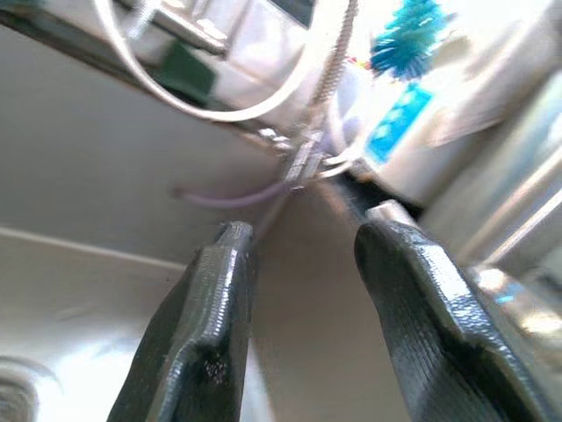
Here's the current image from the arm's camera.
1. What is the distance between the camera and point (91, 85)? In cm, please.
32.5 cm
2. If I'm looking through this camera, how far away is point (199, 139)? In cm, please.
38.5 cm
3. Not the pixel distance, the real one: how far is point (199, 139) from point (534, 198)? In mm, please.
346 mm
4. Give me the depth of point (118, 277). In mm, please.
417 mm
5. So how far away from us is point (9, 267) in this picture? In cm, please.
35.3 cm
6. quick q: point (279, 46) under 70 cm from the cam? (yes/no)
yes
